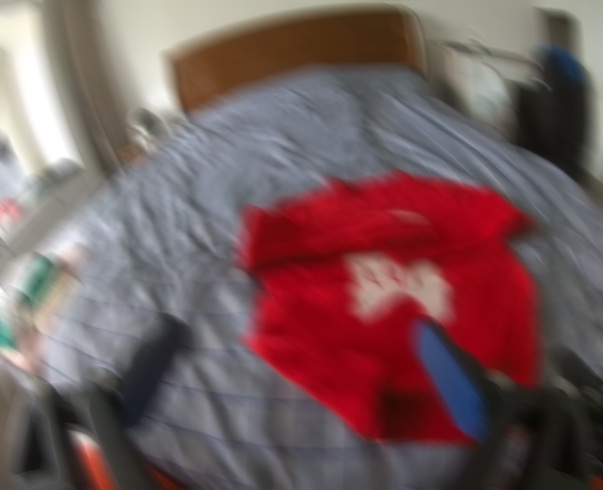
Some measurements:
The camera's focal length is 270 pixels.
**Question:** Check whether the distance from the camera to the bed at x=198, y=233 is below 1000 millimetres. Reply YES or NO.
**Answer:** YES

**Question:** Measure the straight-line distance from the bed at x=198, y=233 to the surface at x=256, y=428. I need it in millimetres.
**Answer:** 355 millimetres

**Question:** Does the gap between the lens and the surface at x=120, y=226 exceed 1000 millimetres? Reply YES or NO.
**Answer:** NO

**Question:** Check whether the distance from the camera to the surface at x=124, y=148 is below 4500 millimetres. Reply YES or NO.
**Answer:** YES

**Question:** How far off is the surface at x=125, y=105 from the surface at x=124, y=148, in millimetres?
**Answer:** 384 millimetres

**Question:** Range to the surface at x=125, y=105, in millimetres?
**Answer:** 1768 millimetres

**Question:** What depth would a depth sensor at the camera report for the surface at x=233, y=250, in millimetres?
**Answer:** 421 millimetres

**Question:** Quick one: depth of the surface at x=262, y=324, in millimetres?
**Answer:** 287 millimetres

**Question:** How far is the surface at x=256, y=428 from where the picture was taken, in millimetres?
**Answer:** 216 millimetres

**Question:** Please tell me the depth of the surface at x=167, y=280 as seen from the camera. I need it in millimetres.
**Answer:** 387 millimetres

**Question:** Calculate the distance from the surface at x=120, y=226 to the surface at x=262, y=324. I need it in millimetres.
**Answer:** 514 millimetres

